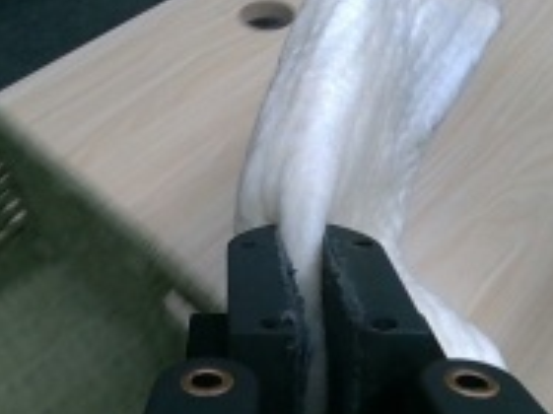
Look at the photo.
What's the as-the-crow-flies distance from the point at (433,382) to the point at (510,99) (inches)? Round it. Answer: 19 inches.
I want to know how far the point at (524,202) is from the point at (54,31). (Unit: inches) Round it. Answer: 62 inches.
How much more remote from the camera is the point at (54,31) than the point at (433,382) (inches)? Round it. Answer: 65 inches.
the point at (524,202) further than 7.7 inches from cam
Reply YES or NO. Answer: YES.
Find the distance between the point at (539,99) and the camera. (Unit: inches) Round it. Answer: 20 inches.
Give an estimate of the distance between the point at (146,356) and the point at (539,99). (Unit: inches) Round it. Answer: 14 inches.
